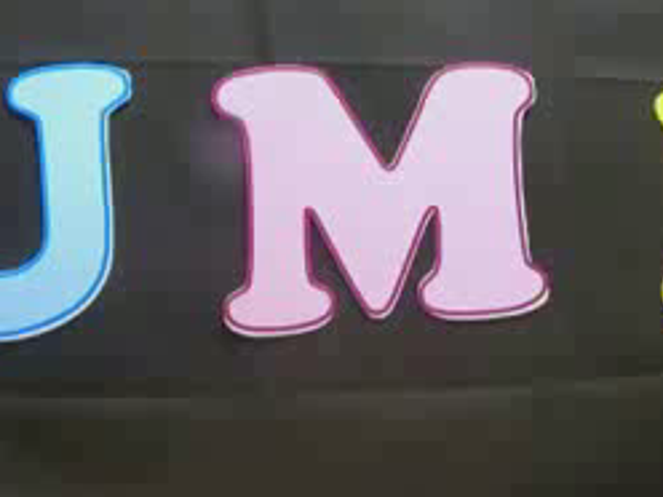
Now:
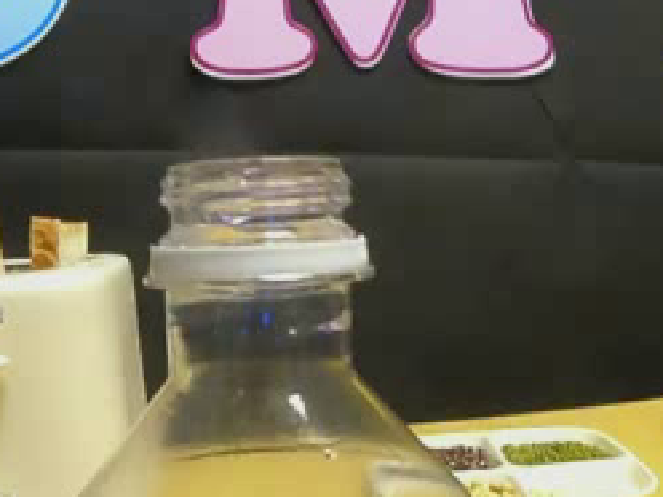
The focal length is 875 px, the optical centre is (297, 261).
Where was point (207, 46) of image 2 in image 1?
[238, 308]
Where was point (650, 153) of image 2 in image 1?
[633, 365]
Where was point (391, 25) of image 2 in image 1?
[402, 277]
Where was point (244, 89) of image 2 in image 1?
[272, 343]
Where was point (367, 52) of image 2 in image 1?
[380, 304]
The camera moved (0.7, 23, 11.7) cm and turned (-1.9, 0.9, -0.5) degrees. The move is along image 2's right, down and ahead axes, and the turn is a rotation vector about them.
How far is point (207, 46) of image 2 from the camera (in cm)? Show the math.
Match in image 1: (238, 308)
Lens distortion: too large to triangulate
Depth ≈ 72.1 cm
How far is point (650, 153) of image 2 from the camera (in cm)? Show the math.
Match in image 1: (633, 365)
Lens distortion: too large to triangulate
Depth ≈ 82.2 cm
